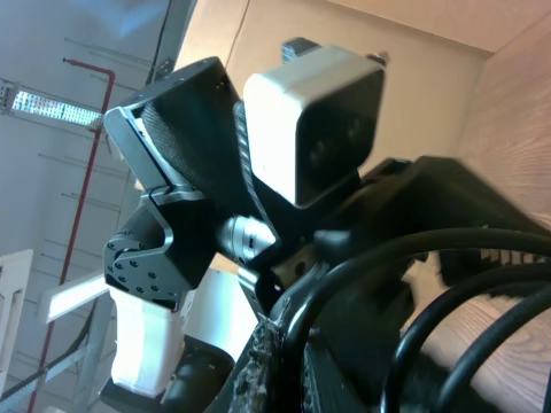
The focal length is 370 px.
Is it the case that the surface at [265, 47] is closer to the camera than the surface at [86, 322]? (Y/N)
Y
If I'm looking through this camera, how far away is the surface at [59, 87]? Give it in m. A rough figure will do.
The surface at [59, 87] sits about 3.5 m away.
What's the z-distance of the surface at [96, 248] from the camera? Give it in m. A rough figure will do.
About 4.0 m.
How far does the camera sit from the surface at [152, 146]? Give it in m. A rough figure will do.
About 0.2 m.
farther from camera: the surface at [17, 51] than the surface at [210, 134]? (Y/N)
Y
